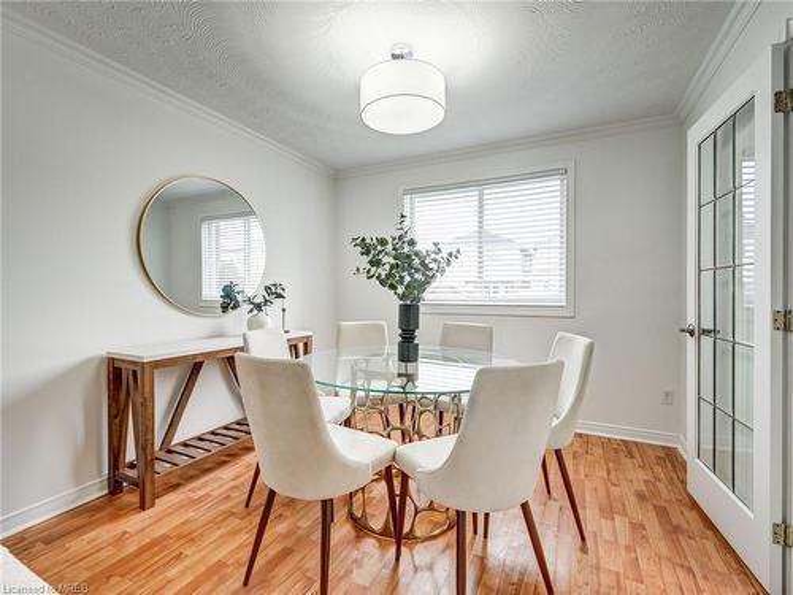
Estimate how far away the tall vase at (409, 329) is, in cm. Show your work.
Edges: (409, 302), (408, 363)
True size ≈ 36.1 cm
Size in pixels = √((409 - 408)² + (363 - 302)²) = 61 px
Focal length ≈ 390 px
Distance = focal length × true size / size in pixels = 390 × 36.1 / 61 = 230.8 cm
